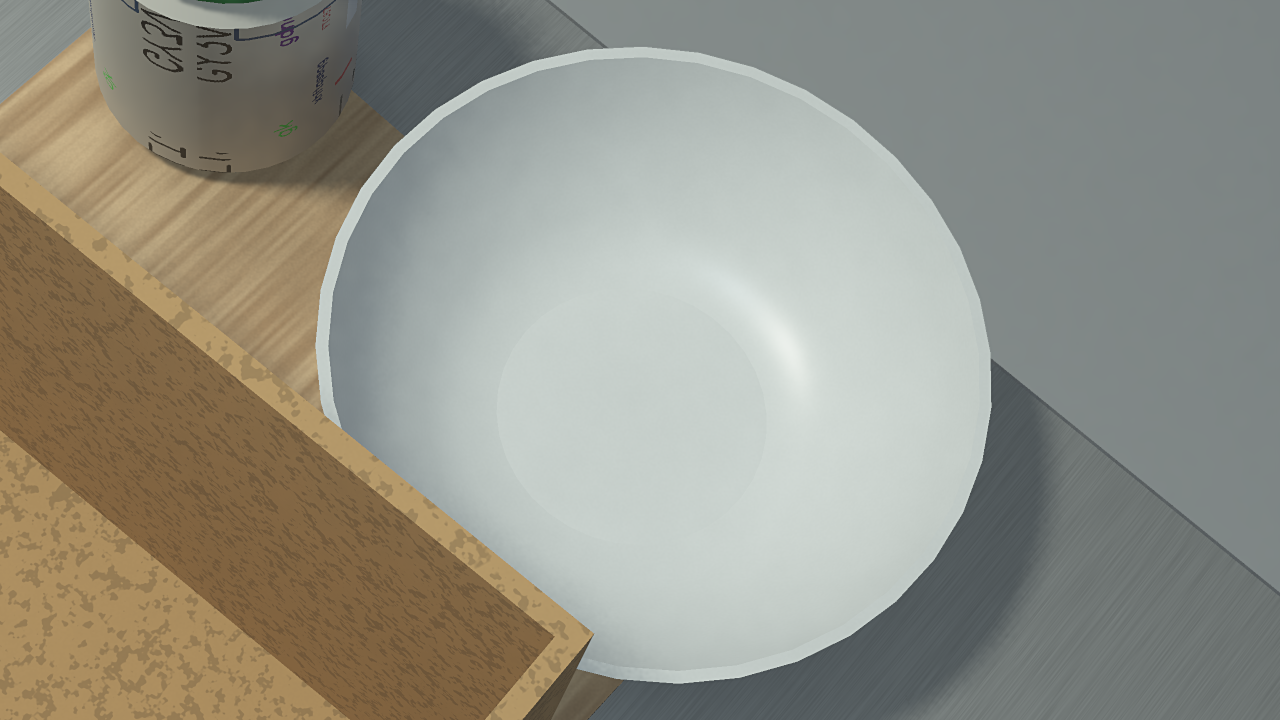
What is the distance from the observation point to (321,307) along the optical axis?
604mm

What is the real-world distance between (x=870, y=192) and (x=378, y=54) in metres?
0.142

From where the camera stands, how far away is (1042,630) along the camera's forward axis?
2.154 feet

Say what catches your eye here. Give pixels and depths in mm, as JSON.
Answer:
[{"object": "bowl", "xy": [665, 353], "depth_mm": 662}]

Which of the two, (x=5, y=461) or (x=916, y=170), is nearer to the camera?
(x=5, y=461)

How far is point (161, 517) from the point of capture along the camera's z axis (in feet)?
1.931

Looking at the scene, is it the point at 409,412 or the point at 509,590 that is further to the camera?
the point at 409,412

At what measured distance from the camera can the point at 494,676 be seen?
0.505 meters

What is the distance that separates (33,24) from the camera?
26.64 inches

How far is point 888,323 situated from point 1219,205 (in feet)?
3.893

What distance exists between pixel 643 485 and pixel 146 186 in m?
0.152

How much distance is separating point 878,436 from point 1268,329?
1168mm

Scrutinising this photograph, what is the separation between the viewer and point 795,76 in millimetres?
1769

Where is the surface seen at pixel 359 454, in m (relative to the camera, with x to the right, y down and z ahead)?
(-0.052, 0.017, 0.467)

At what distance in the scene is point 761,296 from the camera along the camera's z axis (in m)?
0.668

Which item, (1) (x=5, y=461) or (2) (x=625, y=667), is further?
(1) (x=5, y=461)

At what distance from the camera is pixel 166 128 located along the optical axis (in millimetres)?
642

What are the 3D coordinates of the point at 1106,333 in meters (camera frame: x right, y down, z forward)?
(0.319, -0.018, 1.732)
